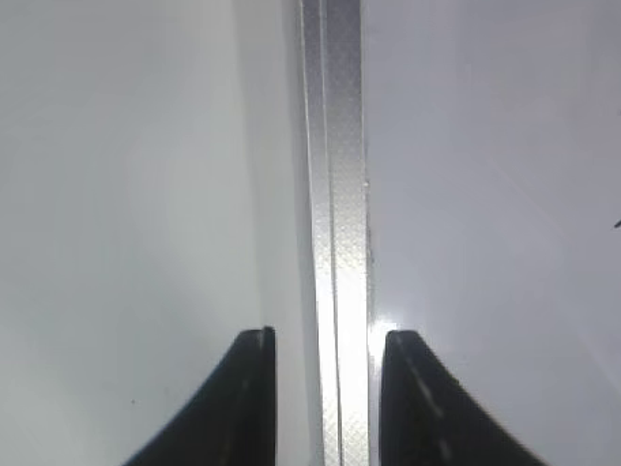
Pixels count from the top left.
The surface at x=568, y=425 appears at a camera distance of 0.214 metres.
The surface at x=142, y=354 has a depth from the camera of 0.183 metres.
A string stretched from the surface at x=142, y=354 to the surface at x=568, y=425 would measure 0.133 metres.
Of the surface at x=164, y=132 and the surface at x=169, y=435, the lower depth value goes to the surface at x=169, y=435.
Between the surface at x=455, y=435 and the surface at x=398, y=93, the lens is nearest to the surface at x=455, y=435.
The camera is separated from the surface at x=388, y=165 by 0.169 metres.
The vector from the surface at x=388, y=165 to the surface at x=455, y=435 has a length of 0.094 metres.
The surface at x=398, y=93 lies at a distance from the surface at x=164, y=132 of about 0.057 metres.
